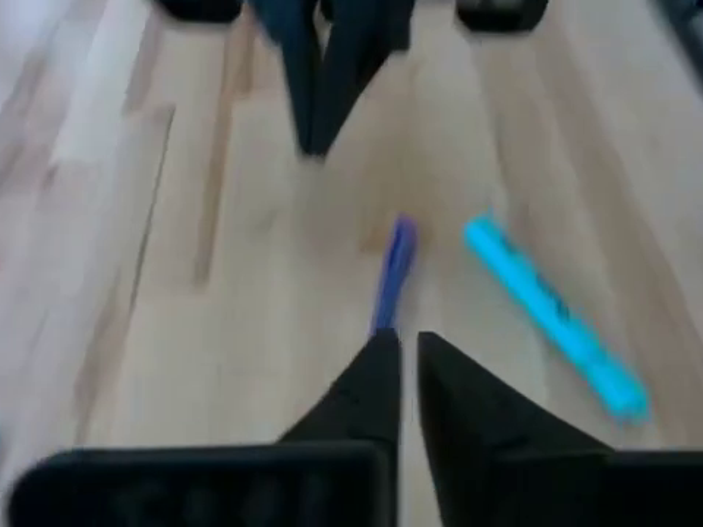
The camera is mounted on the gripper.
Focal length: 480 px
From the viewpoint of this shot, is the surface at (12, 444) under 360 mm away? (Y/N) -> Y.
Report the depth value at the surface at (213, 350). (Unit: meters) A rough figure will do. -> About 0.25 m.
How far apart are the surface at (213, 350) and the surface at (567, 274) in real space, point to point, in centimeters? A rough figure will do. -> About 19 cm.
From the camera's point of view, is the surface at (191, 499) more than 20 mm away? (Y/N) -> Y.
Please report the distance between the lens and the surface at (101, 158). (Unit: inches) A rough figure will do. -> About 13 in.
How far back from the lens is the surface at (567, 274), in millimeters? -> About 246 mm.
